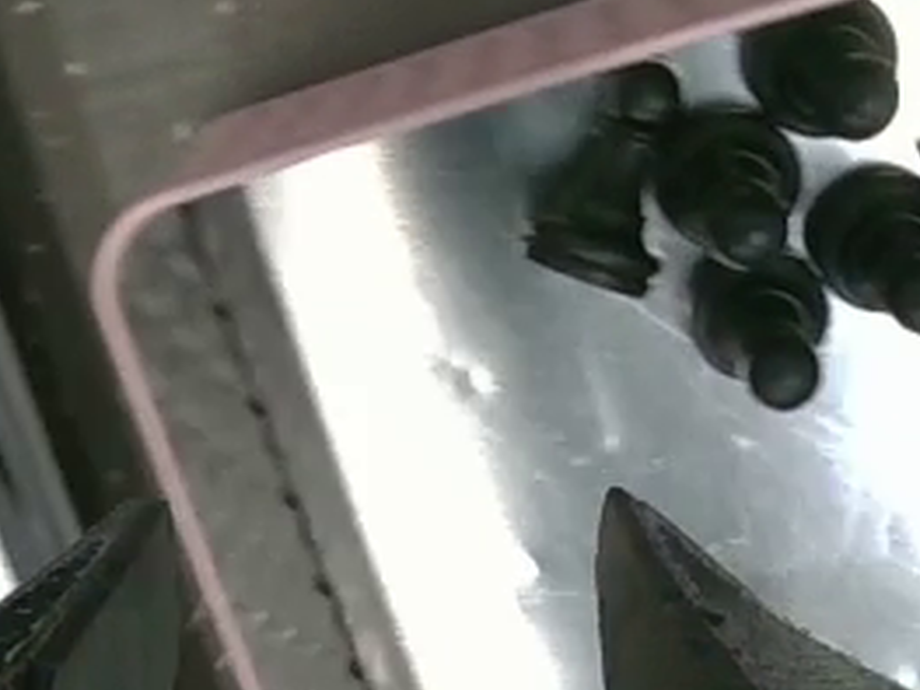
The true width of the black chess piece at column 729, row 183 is 2.0 centimeters.
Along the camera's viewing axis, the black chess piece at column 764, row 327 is 19.5 centimeters out.
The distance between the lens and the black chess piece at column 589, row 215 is 20.0 centimeters.
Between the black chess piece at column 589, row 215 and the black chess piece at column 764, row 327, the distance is 3.0 centimeters.
